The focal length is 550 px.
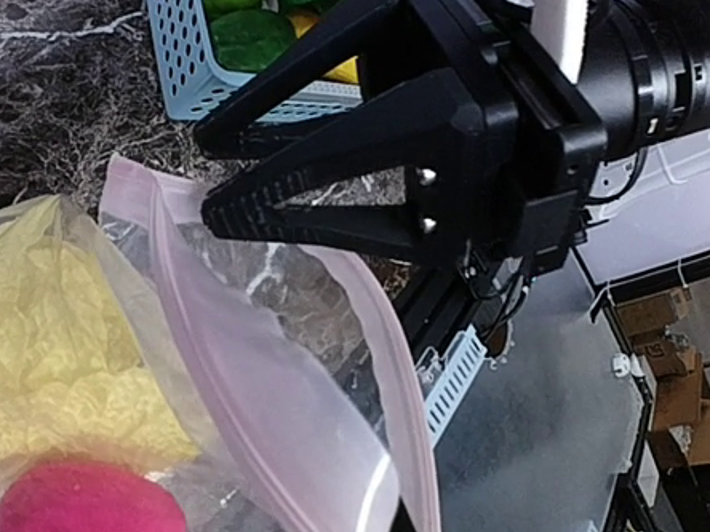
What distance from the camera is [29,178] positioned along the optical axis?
0.997 feet

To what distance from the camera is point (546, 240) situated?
14.7cm

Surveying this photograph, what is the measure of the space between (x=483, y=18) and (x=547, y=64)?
0.026 metres

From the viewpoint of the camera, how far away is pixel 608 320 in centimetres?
85.5

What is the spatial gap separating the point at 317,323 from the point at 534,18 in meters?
0.328

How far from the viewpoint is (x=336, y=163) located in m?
0.135

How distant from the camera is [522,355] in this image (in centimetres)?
63.7

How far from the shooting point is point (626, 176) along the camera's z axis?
46.5cm

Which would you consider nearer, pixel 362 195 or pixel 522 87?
pixel 522 87

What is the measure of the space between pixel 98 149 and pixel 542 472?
1.924 ft

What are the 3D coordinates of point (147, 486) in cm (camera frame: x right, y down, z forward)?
(-7.4, 8.0, 17.7)

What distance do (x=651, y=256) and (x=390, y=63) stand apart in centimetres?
75.3

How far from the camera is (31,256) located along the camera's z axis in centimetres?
18.4

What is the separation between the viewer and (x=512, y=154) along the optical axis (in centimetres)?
13.7

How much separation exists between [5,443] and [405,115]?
0.169m

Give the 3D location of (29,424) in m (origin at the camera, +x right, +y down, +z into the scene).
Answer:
(-0.113, 0.057, 0.163)

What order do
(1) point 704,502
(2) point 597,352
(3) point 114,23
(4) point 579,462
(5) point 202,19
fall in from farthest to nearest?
(1) point 704,502, (2) point 597,352, (4) point 579,462, (3) point 114,23, (5) point 202,19

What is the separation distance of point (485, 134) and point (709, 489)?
3.754 m

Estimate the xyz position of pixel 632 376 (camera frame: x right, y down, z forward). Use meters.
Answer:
(0.488, 0.202, 0.875)

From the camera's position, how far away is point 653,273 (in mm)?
773

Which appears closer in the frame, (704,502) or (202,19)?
(202,19)

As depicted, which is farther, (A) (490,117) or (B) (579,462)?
(B) (579,462)

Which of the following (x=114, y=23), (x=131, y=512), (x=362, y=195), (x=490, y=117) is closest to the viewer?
(x=490, y=117)
